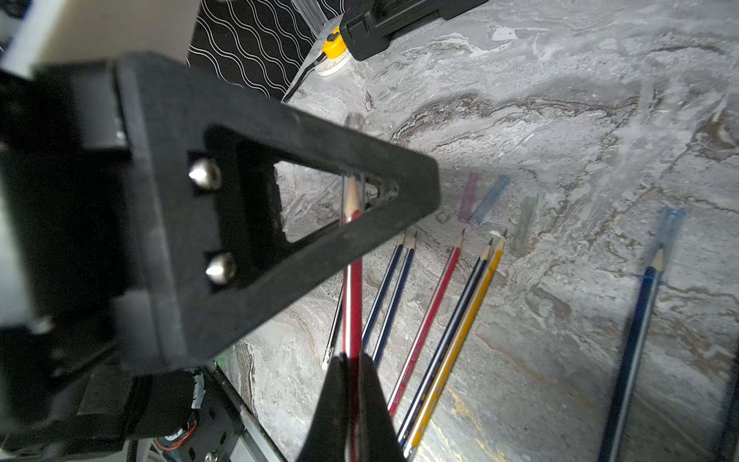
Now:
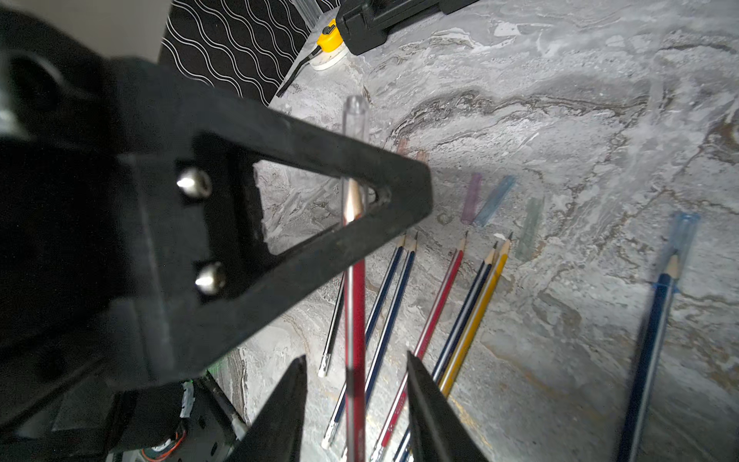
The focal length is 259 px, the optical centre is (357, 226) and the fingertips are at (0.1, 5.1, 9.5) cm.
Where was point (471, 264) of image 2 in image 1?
[468, 260]
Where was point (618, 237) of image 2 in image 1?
[608, 232]
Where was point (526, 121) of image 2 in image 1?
[521, 122]
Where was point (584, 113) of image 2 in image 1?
[577, 114]
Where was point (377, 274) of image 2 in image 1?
[378, 271]
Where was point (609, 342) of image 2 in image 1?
[597, 332]
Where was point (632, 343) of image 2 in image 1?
[619, 334]
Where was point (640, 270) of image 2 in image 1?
[628, 263]
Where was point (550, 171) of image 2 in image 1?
[544, 171]
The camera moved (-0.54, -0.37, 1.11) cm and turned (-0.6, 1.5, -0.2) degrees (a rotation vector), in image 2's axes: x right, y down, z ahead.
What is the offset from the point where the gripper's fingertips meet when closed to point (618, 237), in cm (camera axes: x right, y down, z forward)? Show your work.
Same point in image 1: (608, 232)
Lens distortion: small
Corrected for the turn = (608, 232) rotated by (0.6, -1.5, 0.2) degrees = (595, 230)
Parallax in x = 595 − 618 = -23 px
Pixels from centre = 595 − 357 = 238 px
Depth = (focal length × move right − pixels from centre × move ahead) / parallax = (259 × (-0.54) − 238 × 1.11) / (-23) = (-139.86 − 264.18) / (-23) = -404.04 / (-23) = 17.6 cm
Right of the camera = (x − centre x) × depth / focal length = (618 − 357) × 17.6 / 259 = 17.7 cm
Down from the camera = (y − centre y) × depth / focal length = (237 − 226) × 17.6 / 259 = 0.7 cm
From the fingertips = (right, down, depth) − fingertips = (17.7, 0.7, 17.6) − (0.1, 5.1, 9.5) = (17.6, -4.4, 8.1) cm
If I closed now, would that point be between the fingertips? no
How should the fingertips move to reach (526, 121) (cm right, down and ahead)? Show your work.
Same point in image 1: (521, 122)
Lens distortion: small
Corrected for the turn = (521, 122) rotated by (0.6, -1.5, 0.2) degrees = (513, 121)
Parallax in x = 513 − 526 = -13 px
Pixels from centre = 513 − 357 = 156 px
Depth = (focal length × move right − pixels from centre × move ahead) / parallax = (259 × (-0.54) − 156 × 1.11) / (-13) = (-139.86 − 173.16) / (-13) = -313.02 / (-13) = 24.1 cm
Right of the camera ≈ 15.8 cm
Down from the camera ≈ -9.1 cm
From the fingertips = (right, down, depth) − fingertips = (15.8, -9.1, 24.1) − (0.1, 5.1, 9.5) = (15.7, -14.2, 14.6) cm
If I closed now, would that point be between the fingertips? no
